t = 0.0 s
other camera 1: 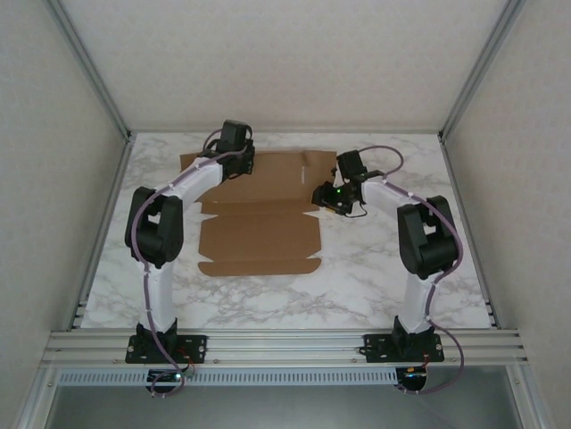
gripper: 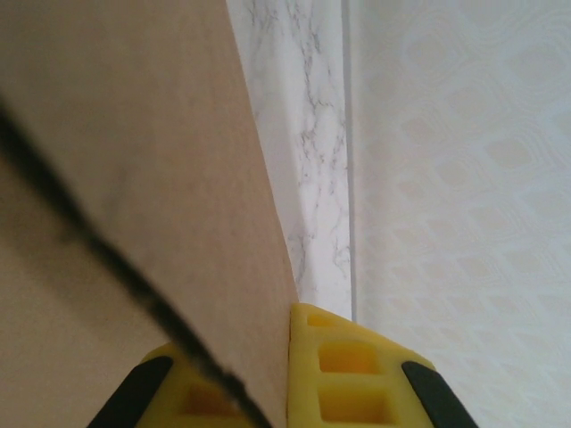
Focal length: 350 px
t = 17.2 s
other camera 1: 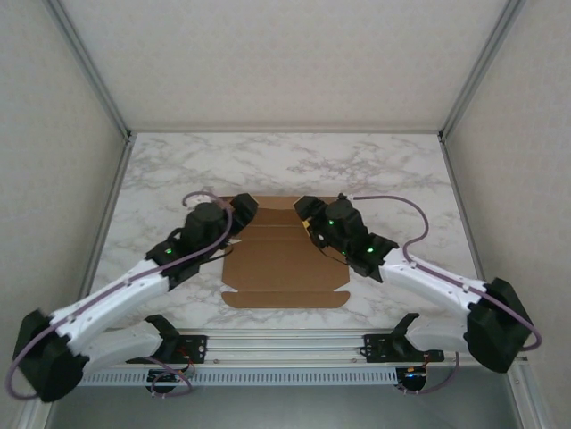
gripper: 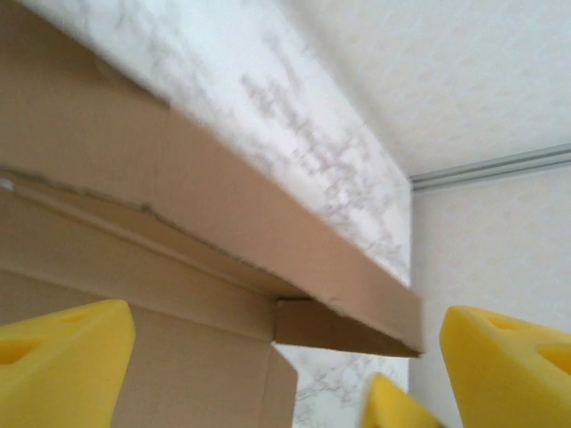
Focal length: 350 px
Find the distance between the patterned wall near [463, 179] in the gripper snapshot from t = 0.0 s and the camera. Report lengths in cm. Around 29.0 cm
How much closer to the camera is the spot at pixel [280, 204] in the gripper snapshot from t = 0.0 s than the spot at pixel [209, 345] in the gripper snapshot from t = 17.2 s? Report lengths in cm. 4.3 cm
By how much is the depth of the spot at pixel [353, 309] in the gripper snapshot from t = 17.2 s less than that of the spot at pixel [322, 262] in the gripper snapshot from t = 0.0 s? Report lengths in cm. 15.8 cm
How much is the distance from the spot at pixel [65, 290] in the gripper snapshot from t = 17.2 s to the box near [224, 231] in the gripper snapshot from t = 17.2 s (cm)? Around 16.3 cm
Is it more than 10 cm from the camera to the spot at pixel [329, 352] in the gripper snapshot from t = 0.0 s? Nope
